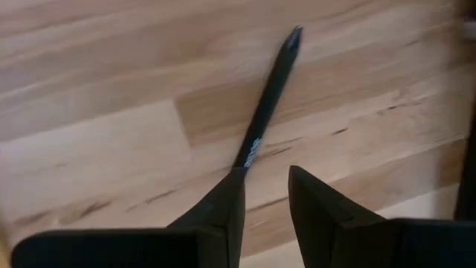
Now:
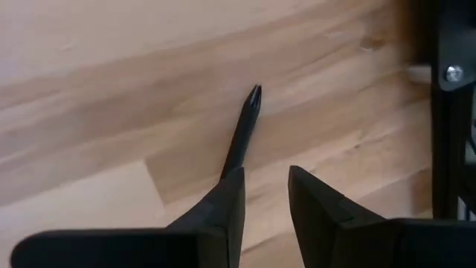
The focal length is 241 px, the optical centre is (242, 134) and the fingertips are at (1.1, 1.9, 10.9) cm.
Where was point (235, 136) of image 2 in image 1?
[268, 84]
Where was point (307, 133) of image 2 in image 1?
[343, 87]
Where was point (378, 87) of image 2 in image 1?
[424, 43]
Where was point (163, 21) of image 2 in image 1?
out of view
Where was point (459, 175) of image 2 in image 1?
out of view
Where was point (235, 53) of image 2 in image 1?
out of view
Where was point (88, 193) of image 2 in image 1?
[115, 128]
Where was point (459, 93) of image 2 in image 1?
out of view
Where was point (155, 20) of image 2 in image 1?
out of view
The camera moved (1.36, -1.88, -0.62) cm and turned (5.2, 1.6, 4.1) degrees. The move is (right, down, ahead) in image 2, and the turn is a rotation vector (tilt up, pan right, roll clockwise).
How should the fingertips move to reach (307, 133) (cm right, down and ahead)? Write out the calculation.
Same point in image 1: (343, 87)
Lens distortion: small
Corrected for the turn = (343, 87) rotated by (-5.2, -1.6, -4.1) degrees = (331, 103)
Parallax in y = 103 - 133 = -30 px
Pixels from centre = 103 - 134 = -31 px
Depth = (focal length · move down - pixels from centre · move ahead) / parallax = (241 · (-1.88) - (-31) · (-0.62)) / (-30) = (-453.08 - 19.22) / (-30) = -472.3 / (-30) = 15.7 cm
Right of the camera = (x - centre x) · depth / focal length = (307 - 242) · 15.7 / 241 = 4.2 cm
Down from the camera = (y - centre y) · depth / focal length = (133 - 134) · 15.7 / 241 = -0.1 cm
Offset = (right, down, depth) - fingertips = (4.2, -0.1, 15.7) - (1.1, 1.9, 10.9) = (3.1, -2.0, 4.8) cm
If I closed now, would that point be between the fingertips? no
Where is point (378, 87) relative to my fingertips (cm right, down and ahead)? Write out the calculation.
Same point in image 1: (424, 43)
Lens distortion: small
Corrected for the turn = (424, 43) rotated by (-5.2, -1.6, -4.1) degrees = (402, 57)
Parallax in y = 57 - 87 = -30 px
Pixels from centre = 57 - 134 = -77 px
Depth = (focal length · move down - pixels from centre · move ahead) / parallax = (241 · (-1.88) - (-77) · (-0.62)) / (-30) = (-453.08 - 47.74) / (-30) = -500.82 / (-30) = 16.7 cm
Right of the camera ≈ 9.6 cm
Down from the camera ≈ -3.3 cm
Offset = (right, down, depth) - fingertips = (9.6, -3.3, 16.7) - (1.1, 1.9, 10.9) = (8.5, -5.2, 5.8) cm
If I closed now, would that point be between the fingertips? no
